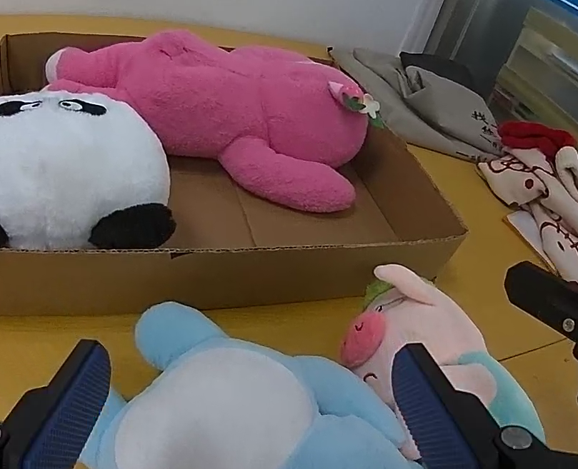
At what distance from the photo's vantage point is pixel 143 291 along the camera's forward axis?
10.86 inches

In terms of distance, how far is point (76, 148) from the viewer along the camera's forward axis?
222 millimetres

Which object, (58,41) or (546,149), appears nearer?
(58,41)

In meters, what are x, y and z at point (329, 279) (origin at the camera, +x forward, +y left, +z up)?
(0.340, -0.032, -0.035)

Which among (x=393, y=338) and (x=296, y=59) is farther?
(x=296, y=59)

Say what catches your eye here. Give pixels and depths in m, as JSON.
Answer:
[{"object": "blue plush", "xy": [248, 452], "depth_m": 0.174}, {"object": "pink bear", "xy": [232, 103], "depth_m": 0.405}, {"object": "panda", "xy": [47, 174], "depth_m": 0.210}]

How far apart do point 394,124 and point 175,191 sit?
1.277 ft

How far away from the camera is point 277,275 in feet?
1.012

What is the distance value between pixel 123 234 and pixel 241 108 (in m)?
0.216

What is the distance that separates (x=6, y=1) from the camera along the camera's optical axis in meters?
0.629

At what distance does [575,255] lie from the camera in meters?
0.556

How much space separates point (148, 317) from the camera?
246 millimetres

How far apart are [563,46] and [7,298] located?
0.996 metres

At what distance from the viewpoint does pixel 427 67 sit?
86.3cm

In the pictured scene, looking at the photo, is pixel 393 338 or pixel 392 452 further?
pixel 393 338

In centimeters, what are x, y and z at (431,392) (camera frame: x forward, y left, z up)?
(9.1, -3.3, -3.6)

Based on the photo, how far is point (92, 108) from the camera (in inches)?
9.89

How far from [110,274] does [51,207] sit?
0.187ft
